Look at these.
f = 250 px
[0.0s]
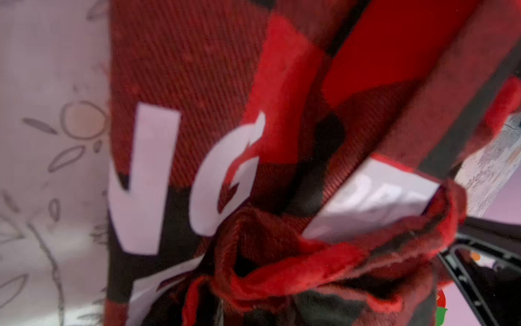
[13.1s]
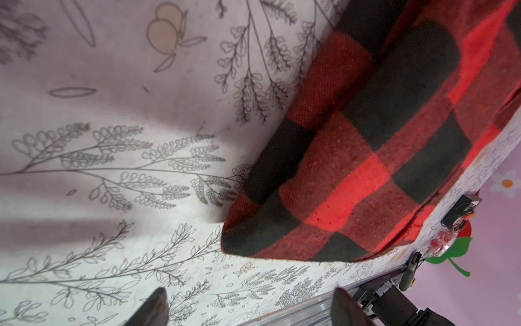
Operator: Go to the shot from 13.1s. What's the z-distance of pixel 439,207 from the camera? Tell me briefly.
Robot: It's 43 centimeters away.
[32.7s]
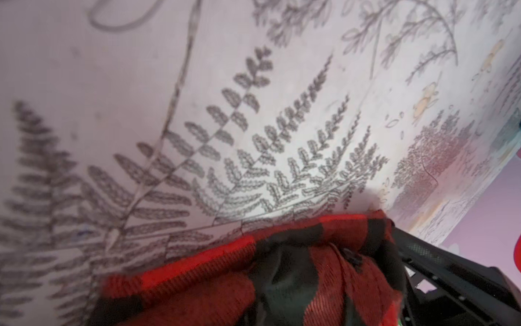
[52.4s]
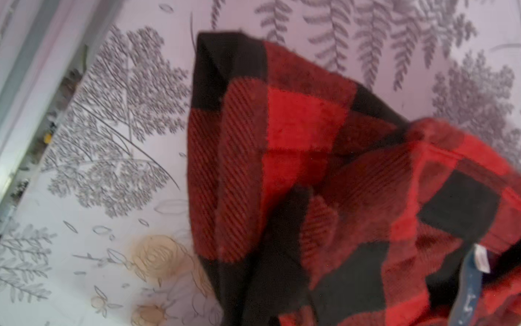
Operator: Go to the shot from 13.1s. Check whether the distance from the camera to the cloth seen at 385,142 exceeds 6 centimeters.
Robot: Yes.
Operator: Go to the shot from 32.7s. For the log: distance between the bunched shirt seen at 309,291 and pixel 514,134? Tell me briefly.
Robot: I get 43 centimeters.
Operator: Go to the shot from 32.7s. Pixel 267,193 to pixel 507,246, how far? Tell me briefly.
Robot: Estimated: 69 centimeters.
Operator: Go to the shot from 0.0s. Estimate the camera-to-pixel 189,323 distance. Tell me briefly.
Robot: 7 centimeters from the camera.
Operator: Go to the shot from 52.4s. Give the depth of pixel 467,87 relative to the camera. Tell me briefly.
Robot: 15 centimeters.
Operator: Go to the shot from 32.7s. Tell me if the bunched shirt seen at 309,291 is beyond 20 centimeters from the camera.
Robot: No.
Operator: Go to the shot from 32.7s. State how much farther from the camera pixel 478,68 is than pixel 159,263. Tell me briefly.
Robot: Pixel 478,68 is farther by 7 centimeters.
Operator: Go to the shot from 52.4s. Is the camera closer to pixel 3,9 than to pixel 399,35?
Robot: Yes.
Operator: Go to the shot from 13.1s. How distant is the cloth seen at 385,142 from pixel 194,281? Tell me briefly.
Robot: Around 13 centimeters, point to point.
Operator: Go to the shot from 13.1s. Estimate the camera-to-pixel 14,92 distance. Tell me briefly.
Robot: It's roughly 6 centimeters from the lens.
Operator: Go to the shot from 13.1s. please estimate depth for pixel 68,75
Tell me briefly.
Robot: 7 centimeters.
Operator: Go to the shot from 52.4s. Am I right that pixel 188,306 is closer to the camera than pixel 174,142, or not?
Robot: No.
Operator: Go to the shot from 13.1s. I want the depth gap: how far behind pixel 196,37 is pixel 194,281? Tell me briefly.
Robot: Depth difference is 7 centimeters.
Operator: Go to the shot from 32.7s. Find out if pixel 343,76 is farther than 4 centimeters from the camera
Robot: Yes.
